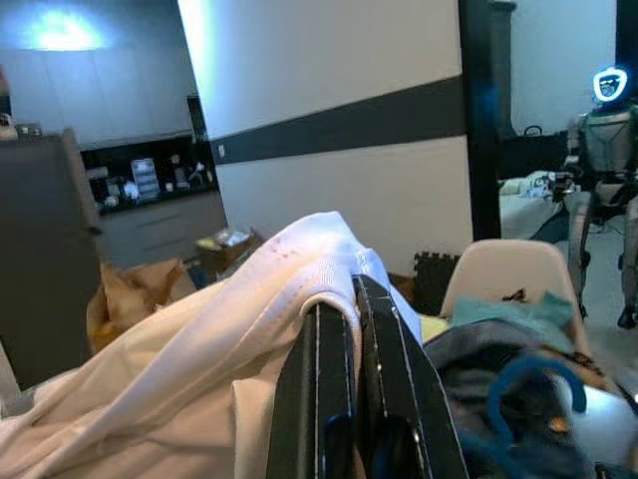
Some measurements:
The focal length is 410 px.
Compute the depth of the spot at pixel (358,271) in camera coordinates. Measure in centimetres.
10.6 centimetres.

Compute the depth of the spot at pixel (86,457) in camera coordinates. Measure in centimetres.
12.0 centimetres.

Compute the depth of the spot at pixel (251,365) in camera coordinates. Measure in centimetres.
10.2 centimetres.

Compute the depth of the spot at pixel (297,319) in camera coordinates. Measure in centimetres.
9.4 centimetres.

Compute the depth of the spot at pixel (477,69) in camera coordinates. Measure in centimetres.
95.3 centimetres.

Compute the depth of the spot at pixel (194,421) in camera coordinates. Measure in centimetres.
10.8 centimetres.

